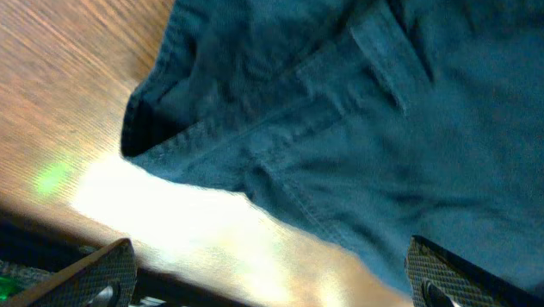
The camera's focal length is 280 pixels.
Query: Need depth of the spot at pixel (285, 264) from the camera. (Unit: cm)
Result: Maybe 24.0cm.
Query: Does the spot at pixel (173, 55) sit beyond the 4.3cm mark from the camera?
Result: Yes
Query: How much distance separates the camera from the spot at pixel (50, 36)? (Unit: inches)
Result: Estimated at 3.4in.
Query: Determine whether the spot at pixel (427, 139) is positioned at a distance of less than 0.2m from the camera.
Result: Yes
